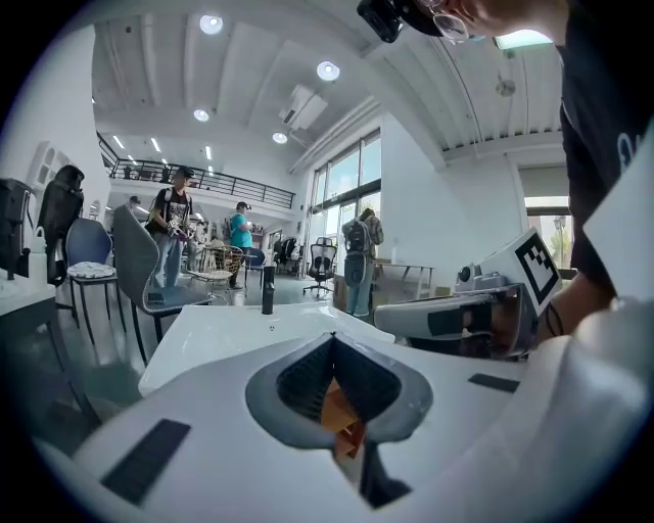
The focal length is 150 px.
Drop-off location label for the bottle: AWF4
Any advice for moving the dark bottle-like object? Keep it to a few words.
Grip mid-body, keep it upright.
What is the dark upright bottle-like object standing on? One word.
Table
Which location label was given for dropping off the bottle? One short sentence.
The drop-off label for the bottle is AWF4.
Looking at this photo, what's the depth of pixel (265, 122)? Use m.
4.20 m.
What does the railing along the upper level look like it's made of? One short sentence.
It looks like dark painted metal.
